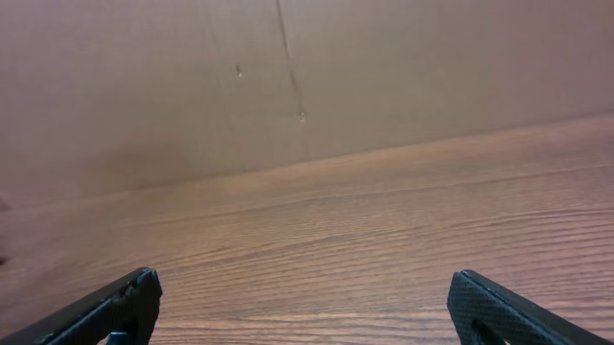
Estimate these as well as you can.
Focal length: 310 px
Measured from the camera, the plain brown wall at column 287, row 78 is 59.1 centimeters away.
The camera sees the spot at pixel column 225, row 295 at a depth of 35.8 centimeters.
Ranking the spot at pixel column 140, row 274 and the spot at pixel column 194, row 240 by depth, the farther comes out as the spot at pixel column 194, row 240.
The z-distance from the camera to the spot at pixel column 579, row 86 is 54.0 centimeters.
The range from the camera to the spot at pixel column 44, row 299 is 43.2 centimeters.
Looking through the camera, the spot at pixel column 384, row 163 is about 56.4 centimeters away.
